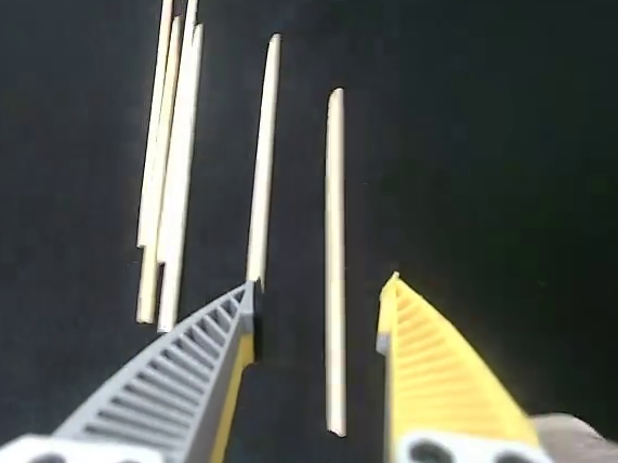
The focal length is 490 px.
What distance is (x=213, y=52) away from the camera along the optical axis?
312 millimetres

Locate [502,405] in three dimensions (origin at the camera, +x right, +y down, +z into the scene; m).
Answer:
(0.034, 0.030, 0.089)

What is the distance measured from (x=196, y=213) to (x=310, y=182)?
0.07 m

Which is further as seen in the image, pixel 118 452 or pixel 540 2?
pixel 540 2

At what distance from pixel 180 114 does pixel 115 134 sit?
0.142ft

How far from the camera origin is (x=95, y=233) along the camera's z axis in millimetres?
292

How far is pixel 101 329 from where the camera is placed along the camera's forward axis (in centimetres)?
28.0

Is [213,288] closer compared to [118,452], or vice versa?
[118,452]

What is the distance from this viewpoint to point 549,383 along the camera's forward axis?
0.27 m

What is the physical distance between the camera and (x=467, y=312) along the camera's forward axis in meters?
0.27

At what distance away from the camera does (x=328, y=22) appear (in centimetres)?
31.3

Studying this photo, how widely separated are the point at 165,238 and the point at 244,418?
111 millimetres

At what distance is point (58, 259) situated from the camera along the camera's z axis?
0.950ft

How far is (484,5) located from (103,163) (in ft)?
0.84

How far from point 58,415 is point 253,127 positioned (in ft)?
0.66

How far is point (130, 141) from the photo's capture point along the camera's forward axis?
0.993ft

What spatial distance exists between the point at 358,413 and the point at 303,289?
72 millimetres

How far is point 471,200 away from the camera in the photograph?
28.6 cm

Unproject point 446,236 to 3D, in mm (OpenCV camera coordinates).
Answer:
(77, 3, 282)

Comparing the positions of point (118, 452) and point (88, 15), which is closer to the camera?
point (118, 452)

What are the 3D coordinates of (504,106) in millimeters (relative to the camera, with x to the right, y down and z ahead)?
(116, -74, 297)
